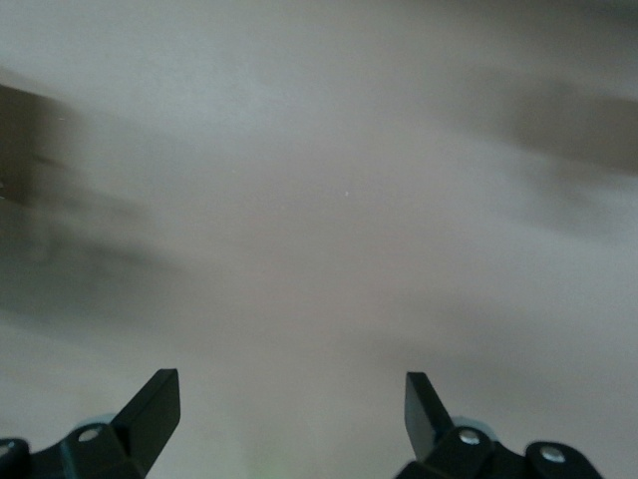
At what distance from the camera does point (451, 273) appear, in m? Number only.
0.584
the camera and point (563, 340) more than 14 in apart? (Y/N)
Y.
